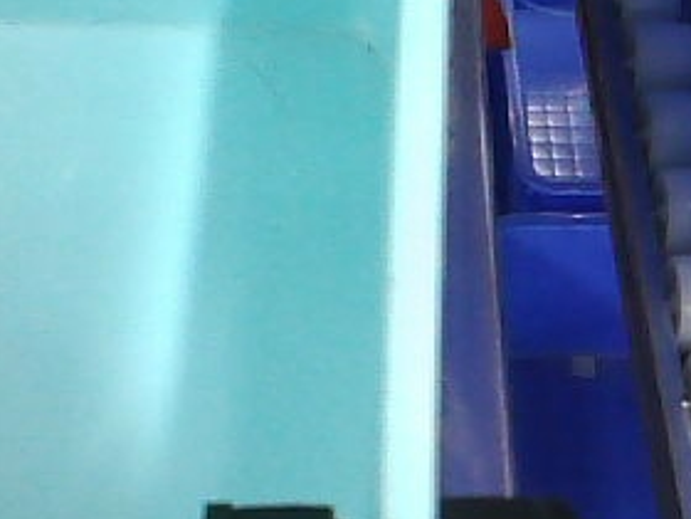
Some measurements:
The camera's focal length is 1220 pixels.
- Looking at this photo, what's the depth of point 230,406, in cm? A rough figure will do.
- In this image, the depth of point 230,406 is roughly 22 centimeters.
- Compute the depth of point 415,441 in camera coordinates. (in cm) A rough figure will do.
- Point 415,441 has a depth from the camera of 11 centimeters.
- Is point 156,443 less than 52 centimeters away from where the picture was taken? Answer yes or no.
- yes
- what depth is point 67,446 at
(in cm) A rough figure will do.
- The depth of point 67,446 is 20 centimeters.
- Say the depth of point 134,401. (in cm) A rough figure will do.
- Point 134,401 lies at roughly 21 centimeters from the camera.
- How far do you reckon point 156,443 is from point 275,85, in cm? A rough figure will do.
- The distance of point 156,443 from point 275,85 is about 7 centimeters.
